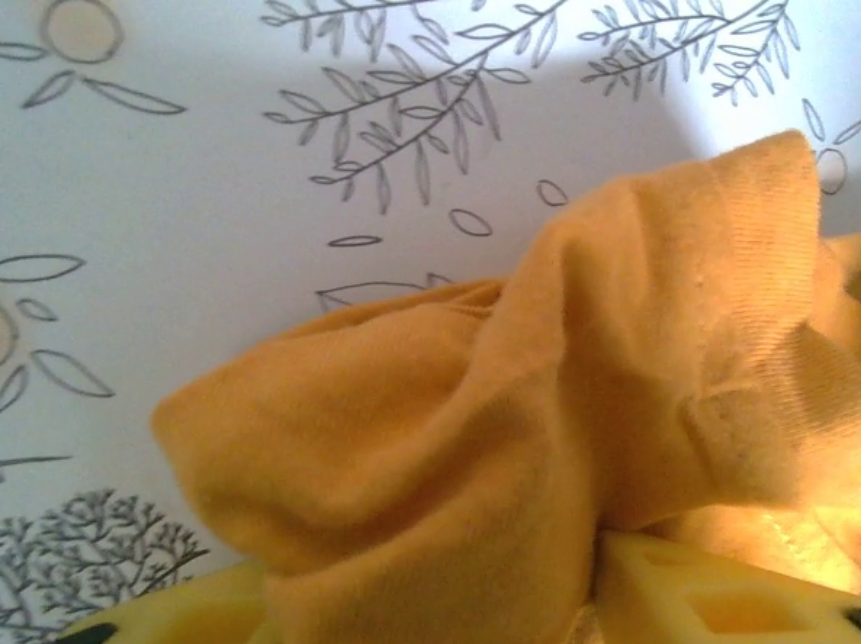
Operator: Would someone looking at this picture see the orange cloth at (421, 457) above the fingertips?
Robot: yes
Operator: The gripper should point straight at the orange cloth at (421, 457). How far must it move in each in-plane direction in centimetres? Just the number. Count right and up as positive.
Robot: (-0.7, 3.1)
